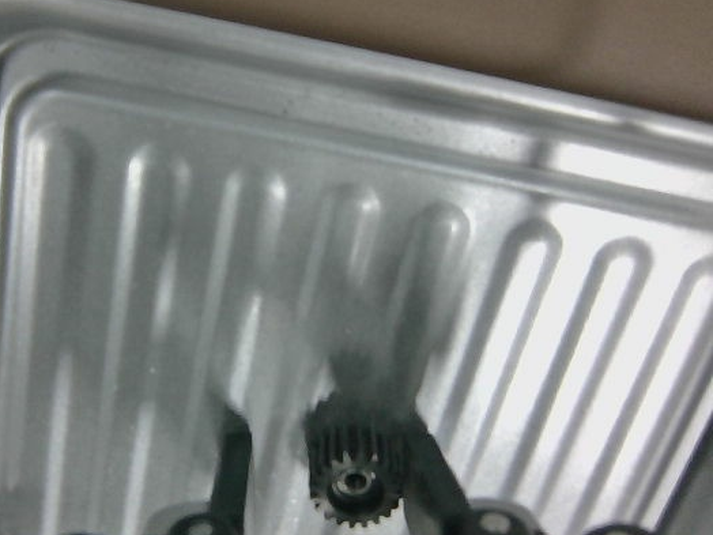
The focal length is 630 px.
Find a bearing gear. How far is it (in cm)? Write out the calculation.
Position in the image: (354, 441)
Endpoints: (351, 402), (362, 525)
Apparent size = sqrt((362 - 351)**2 + (525 - 402)**2) = 123 px
Actual size ~ 2.7 cm
Distance from the camera = focal length * actual size / apparent size = 630 * 2.7 / 123 = 13.8 cm
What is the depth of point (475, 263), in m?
0.138
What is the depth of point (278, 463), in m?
0.156
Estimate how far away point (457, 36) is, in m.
0.125
